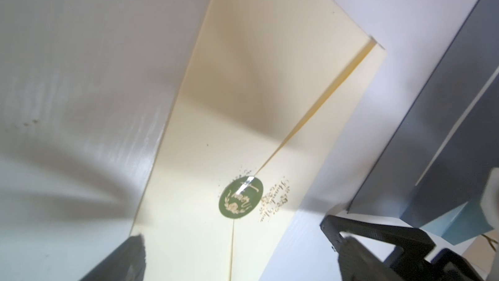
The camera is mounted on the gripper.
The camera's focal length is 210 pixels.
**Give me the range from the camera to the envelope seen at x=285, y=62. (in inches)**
4.1 inches

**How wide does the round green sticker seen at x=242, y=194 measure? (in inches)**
1.2 inches

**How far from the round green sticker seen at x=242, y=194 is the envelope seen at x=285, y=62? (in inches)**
3.0 inches

